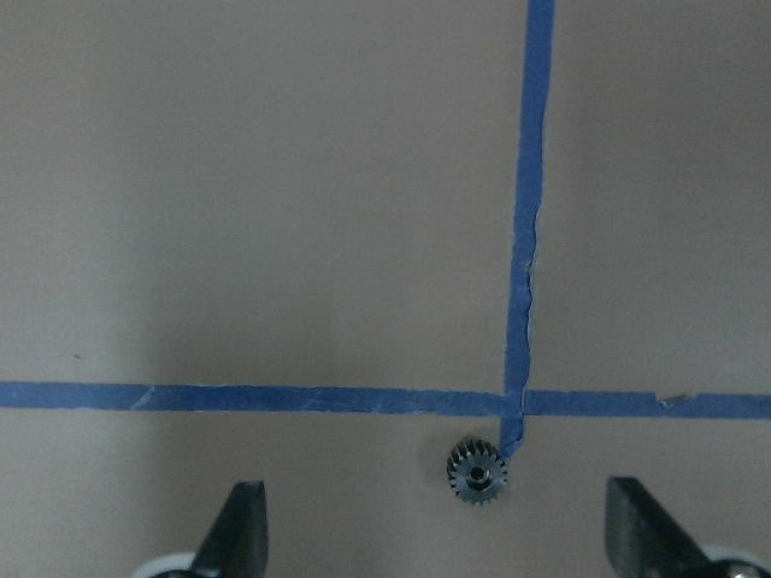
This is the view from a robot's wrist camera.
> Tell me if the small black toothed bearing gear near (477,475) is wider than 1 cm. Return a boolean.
True
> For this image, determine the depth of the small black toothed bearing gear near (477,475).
8.3 in
